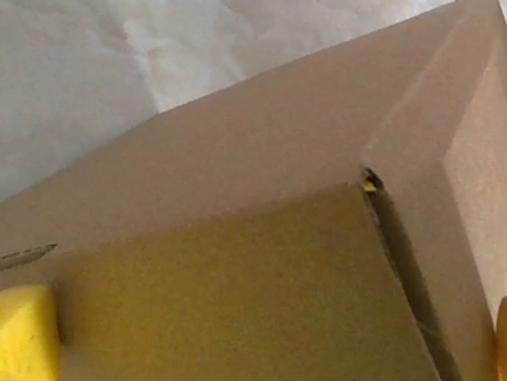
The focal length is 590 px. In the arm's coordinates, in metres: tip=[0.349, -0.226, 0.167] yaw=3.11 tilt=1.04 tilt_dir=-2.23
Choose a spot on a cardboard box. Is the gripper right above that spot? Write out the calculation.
Cardboard box: at (258, 307)
Where the gripper would land: (278, 321)
Gap right in the picture ≈ -0.016 m
Gap up in the picture ≈ 0.002 m
Picture right, in the arm's axes = (cos(yaw), sin(yaw)) = (cos(3.11), sin(3.11)) = (-1.000, 0.032)
Picture up, in the arm's axes = (-sin(yaw), cos(yaw)) = (-0.032, -1.000)
Move = gap right * picture right + gap up * picture up = -0.016 * (-1.000, 0.032) + 0.002 * (-0.032, -1.000) = (0.016, -0.003) m
Target = tip + move = (0.349, -0.226) + (0.016, -0.003) = (0.365, -0.229) m
Length of the move = sqrt(0.016^2 + (-0.003)^2) = 0.016 m
Lined up (within 0.02 m)? 0.016 < 0.02, so yes
